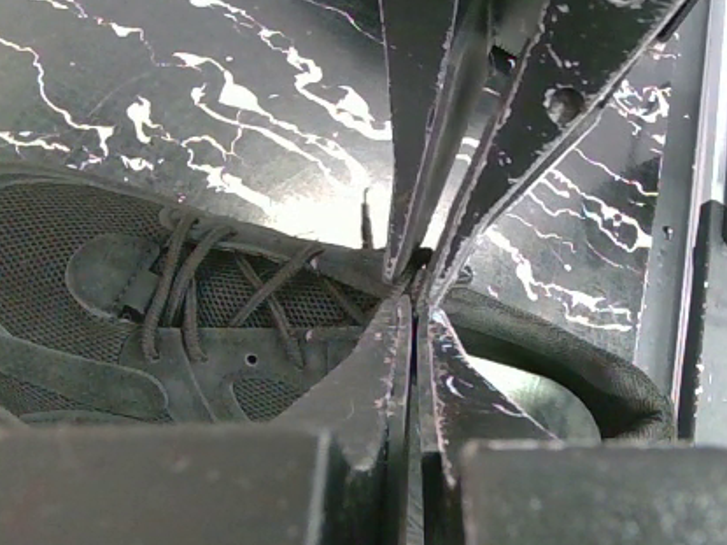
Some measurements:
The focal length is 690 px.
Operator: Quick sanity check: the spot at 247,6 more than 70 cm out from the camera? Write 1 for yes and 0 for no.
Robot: 0
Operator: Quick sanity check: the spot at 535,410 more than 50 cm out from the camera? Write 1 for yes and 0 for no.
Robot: 0
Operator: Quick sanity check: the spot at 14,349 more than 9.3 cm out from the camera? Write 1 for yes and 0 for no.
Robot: 1
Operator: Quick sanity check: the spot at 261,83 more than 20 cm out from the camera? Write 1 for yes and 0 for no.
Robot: 1
